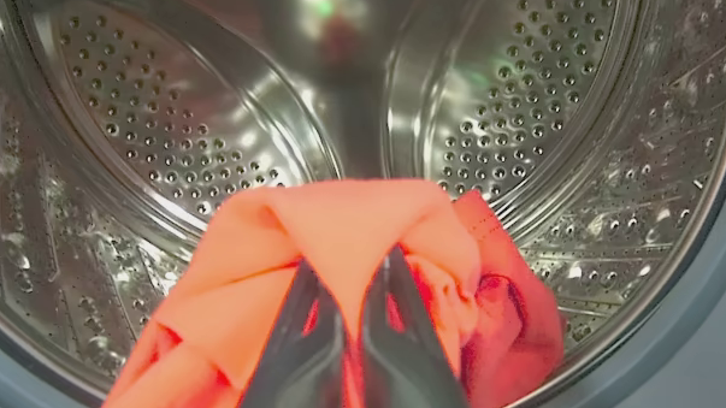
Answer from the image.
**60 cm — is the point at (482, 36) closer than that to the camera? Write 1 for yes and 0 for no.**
1

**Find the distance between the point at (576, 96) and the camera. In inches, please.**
Approximately 18.4 in.

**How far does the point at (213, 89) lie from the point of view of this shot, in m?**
Approximately 0.463 m.

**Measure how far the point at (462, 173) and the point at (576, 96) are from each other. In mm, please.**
Approximately 108 mm.

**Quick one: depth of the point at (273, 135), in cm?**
Approximately 48.3 cm.

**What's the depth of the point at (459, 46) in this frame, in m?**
Approximately 0.446 m.

